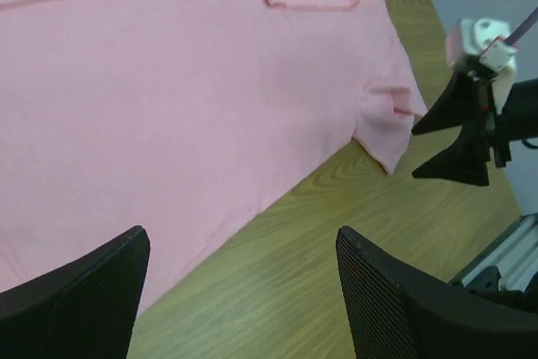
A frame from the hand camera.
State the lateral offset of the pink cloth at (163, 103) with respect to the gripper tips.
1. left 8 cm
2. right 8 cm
1. left 8 cm
